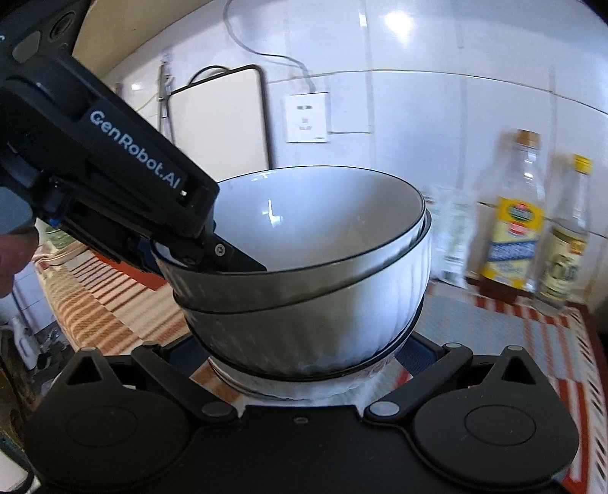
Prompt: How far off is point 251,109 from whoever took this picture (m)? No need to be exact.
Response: ~0.49 m

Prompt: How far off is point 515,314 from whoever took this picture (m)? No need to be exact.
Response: ~0.33 m

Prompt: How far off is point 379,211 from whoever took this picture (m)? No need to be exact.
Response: ~0.14 m

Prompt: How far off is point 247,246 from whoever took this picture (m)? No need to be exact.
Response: ~0.16 m

